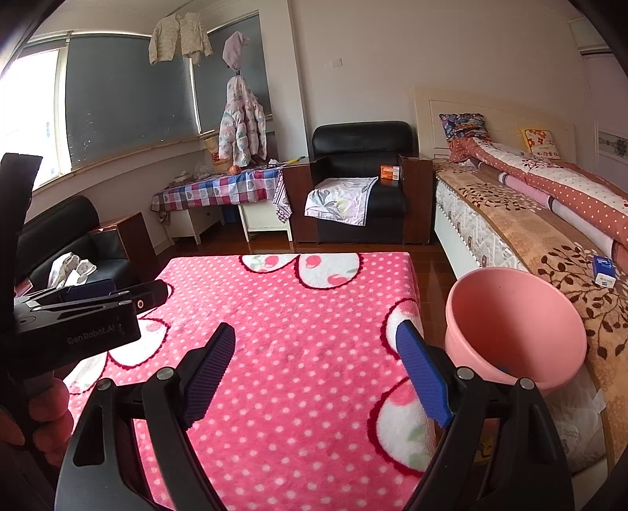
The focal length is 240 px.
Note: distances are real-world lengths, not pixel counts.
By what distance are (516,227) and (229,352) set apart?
2.226ft

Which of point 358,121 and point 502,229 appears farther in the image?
point 358,121

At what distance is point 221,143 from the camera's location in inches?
61.37

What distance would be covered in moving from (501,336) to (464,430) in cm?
39.8

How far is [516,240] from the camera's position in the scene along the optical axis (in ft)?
1.423

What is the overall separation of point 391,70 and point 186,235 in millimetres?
2248

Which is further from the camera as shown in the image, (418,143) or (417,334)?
(418,143)

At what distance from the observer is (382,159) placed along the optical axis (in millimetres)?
1603

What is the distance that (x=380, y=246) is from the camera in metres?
1.452

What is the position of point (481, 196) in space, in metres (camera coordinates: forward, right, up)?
(0.705, 0.600, 0.226)

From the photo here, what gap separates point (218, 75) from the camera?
181.4 centimetres

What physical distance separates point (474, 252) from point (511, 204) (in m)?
0.220

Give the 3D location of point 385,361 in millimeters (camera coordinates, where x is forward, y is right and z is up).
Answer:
(238, 75, -110)

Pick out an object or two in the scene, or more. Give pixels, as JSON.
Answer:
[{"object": "small blue box", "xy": [604, 271]}, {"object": "bed", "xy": [530, 232]}]

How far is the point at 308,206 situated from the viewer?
143.2 centimetres

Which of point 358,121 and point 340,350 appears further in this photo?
point 358,121

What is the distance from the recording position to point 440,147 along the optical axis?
1.538 m

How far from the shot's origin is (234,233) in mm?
2010
